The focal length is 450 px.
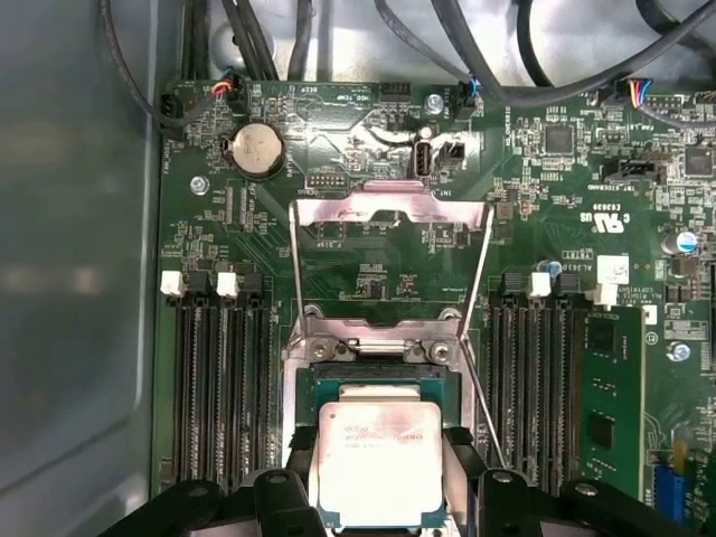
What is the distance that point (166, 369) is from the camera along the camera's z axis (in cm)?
17.5

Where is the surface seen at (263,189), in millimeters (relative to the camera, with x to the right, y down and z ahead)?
(-37, -34, 180)

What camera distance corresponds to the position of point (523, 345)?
175 mm

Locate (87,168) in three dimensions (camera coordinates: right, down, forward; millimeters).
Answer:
(-82, -32, 136)

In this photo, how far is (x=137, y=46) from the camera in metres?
0.163

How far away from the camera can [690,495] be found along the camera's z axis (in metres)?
0.162

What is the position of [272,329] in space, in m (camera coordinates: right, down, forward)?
(-0.033, 0.022, 0.177)

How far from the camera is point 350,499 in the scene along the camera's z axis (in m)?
0.155

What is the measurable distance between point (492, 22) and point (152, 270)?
0.591 ft

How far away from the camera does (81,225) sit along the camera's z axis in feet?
0.436

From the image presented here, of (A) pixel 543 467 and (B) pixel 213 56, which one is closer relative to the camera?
(A) pixel 543 467

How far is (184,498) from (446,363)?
0.103 m

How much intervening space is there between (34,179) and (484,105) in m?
0.159

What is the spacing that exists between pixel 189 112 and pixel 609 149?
17.3 cm

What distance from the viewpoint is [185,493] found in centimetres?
10.3

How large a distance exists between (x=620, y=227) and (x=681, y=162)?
0.038 m

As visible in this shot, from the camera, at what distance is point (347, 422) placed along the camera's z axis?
0.512ft

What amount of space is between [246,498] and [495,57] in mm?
195

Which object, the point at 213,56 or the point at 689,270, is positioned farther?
the point at 213,56

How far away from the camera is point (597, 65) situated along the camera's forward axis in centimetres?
19.6
